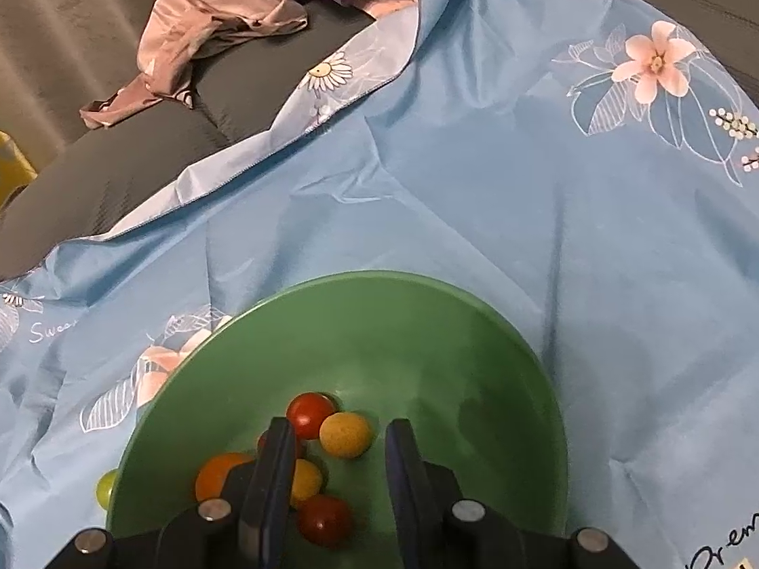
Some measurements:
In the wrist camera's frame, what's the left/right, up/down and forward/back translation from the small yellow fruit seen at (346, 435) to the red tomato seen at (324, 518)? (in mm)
11 mm left; 35 mm down; 29 mm back.
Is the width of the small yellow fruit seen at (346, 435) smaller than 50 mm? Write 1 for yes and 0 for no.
1
